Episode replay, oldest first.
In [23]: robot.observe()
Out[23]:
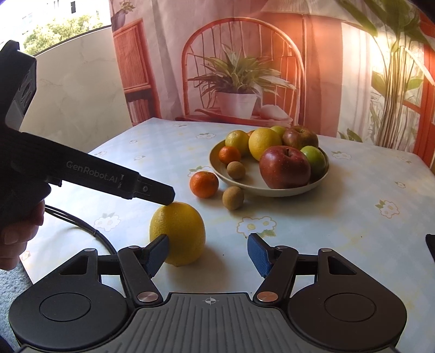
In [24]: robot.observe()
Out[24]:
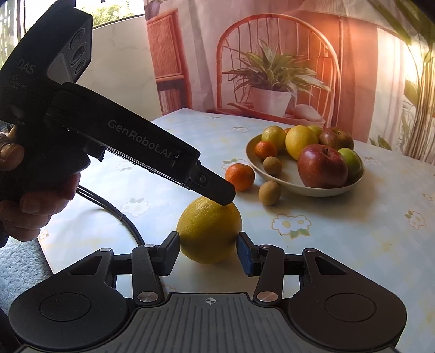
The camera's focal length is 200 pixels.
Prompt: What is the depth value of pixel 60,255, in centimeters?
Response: 19.9 cm.

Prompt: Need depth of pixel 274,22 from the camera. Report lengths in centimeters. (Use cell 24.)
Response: 40.5 cm.

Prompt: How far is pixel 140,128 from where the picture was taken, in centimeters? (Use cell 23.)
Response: 60.2 cm.

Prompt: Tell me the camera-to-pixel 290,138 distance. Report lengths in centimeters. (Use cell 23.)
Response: 29.4 cm.

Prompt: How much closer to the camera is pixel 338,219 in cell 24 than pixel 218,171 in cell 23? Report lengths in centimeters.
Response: 9.8 cm.

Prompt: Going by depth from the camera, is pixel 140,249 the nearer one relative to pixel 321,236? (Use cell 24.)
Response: Yes.

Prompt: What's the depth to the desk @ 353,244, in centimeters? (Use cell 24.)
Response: 17.3 cm.

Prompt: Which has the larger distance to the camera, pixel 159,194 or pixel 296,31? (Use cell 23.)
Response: Pixel 296,31.

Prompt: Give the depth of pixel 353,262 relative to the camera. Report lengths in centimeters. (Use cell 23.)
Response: 16.3 cm.

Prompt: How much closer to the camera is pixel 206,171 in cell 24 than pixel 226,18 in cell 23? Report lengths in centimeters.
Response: 29.7 cm.

